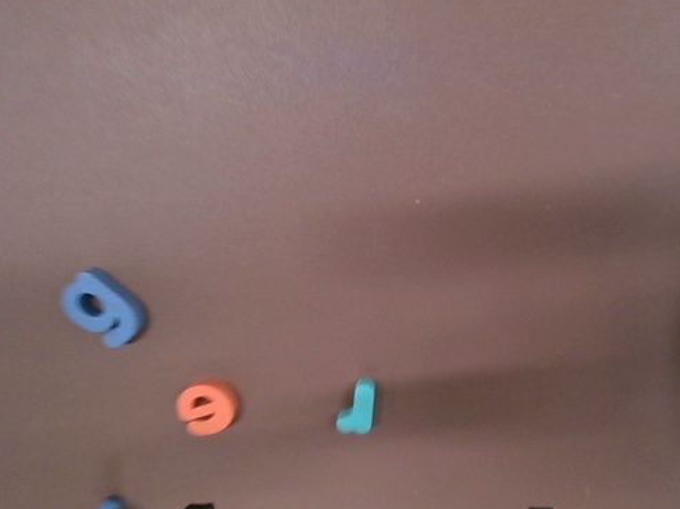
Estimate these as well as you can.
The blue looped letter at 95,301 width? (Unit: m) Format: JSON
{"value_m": 0.034}
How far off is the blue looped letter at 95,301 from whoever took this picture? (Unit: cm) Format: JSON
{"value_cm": 24.0}
